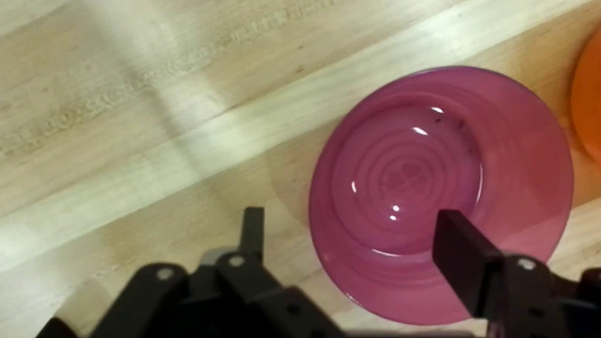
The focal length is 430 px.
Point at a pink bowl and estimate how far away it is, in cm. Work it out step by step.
Pixel: (410, 167)
Endpoints: (326, 274), (550, 111)
Span in the image = sqrt((550 - 326)^2 + (274 - 111)^2) = 277 px
True span ≈ 14.3 cm
Depth = focal length * true span / span in the image = 430 * 14.3 / 277 = 22.2 cm
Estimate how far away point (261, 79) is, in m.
0.22
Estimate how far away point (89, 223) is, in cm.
23.5
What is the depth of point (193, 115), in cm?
22.3
